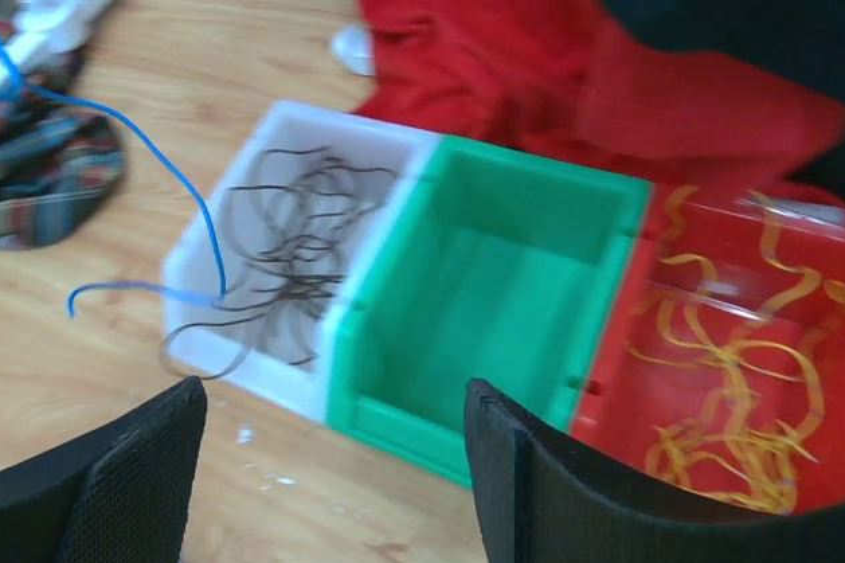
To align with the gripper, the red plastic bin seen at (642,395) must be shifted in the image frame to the left.
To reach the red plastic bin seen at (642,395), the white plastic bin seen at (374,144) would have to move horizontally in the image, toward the right.
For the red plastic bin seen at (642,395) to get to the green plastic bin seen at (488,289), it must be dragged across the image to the left.
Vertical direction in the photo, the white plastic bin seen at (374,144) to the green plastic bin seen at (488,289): down.
